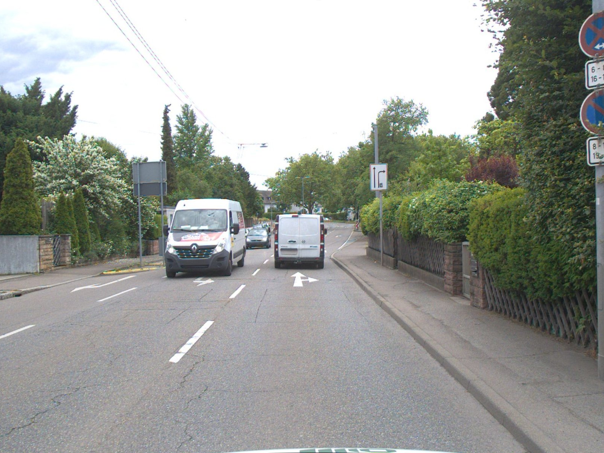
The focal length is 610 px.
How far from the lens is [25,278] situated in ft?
64.1

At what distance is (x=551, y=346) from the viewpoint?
6.87m

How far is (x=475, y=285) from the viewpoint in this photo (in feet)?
34.4

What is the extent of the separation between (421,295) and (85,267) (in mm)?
16244

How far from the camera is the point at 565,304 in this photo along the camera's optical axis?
7188 mm

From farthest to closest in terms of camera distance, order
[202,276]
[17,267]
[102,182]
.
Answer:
[102,182]
[17,267]
[202,276]

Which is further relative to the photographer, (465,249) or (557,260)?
(465,249)

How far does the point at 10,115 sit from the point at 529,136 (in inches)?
1254

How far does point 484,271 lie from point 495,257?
4.09ft

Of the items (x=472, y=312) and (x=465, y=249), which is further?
(x=465, y=249)

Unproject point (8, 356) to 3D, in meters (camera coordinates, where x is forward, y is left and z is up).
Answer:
(7.30, 3.47, -1.47)

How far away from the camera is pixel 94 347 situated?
7.56 m

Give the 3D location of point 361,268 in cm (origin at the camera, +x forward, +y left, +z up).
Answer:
(1986, -196, -129)

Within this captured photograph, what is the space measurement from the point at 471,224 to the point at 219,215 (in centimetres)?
1218

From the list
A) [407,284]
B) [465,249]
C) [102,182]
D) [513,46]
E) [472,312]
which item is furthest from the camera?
[102,182]

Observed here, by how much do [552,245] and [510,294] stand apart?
230cm

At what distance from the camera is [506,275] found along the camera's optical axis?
8630 mm

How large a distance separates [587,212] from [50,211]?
2273cm

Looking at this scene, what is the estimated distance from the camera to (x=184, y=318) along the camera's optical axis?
392 inches

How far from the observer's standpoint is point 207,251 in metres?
19.0

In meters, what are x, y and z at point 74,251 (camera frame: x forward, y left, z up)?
(24.40, 9.01, -0.96)

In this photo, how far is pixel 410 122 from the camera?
5830 centimetres

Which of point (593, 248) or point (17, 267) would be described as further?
point (17, 267)
